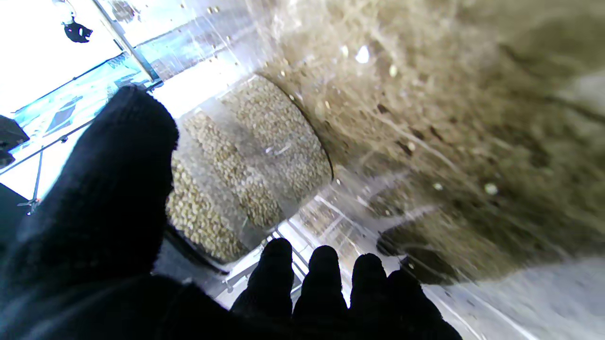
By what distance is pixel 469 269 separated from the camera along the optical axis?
9.9cm

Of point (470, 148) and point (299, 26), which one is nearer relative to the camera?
point (470, 148)

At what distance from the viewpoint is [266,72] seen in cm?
12.8

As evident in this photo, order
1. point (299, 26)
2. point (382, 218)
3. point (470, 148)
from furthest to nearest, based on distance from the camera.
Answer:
point (382, 218) → point (299, 26) → point (470, 148)

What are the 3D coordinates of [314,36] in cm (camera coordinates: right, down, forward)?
(0.3, -4.5, 8.4)

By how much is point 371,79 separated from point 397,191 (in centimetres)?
4.8

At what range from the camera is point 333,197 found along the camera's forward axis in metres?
0.17

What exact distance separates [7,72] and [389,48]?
3.15 m

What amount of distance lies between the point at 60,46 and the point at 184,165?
2.86 m

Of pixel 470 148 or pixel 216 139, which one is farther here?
pixel 216 139

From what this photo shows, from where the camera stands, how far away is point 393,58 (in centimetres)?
6.5

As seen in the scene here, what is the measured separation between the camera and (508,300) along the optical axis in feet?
0.30

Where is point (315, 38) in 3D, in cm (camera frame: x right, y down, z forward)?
(0.3, -4.4, 8.4)

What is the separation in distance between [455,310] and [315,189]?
0.10 meters

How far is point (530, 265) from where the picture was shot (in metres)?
0.07

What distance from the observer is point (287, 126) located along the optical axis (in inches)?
4.67

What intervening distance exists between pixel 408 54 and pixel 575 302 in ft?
0.26

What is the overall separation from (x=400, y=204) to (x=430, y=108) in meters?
0.05

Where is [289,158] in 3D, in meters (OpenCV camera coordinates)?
(-0.008, -0.007, 0.121)

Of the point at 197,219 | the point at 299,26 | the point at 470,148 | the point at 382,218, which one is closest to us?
the point at 470,148

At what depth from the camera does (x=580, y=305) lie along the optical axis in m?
0.07

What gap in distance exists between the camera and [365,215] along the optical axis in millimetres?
144

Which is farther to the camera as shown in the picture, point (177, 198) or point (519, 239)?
point (177, 198)
